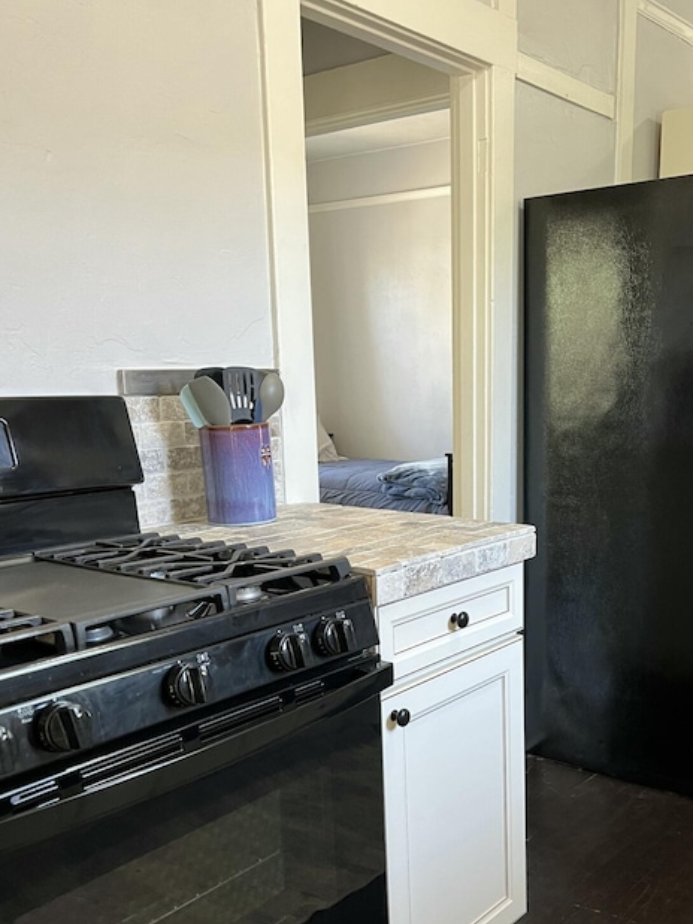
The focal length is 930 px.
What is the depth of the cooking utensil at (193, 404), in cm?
186.6
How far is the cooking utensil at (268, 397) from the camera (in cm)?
196.8
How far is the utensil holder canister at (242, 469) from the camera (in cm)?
191.3
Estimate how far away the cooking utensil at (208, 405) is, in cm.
185.1
